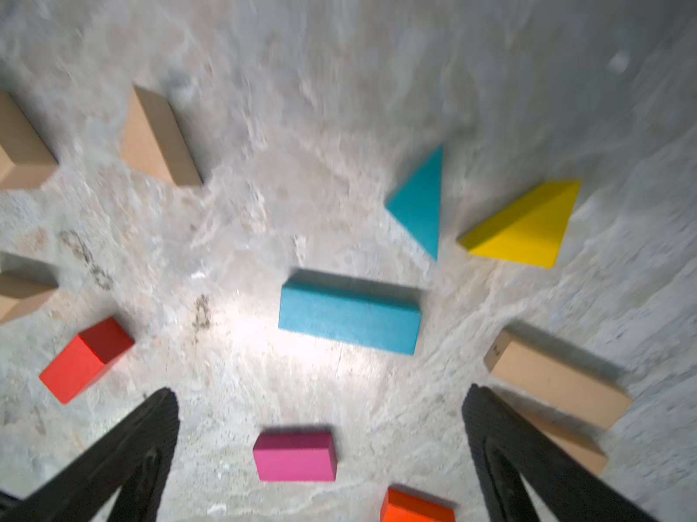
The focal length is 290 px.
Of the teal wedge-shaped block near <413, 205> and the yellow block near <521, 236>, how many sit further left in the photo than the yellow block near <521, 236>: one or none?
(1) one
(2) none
1

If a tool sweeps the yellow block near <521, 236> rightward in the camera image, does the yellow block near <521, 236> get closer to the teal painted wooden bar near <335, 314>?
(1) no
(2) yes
1

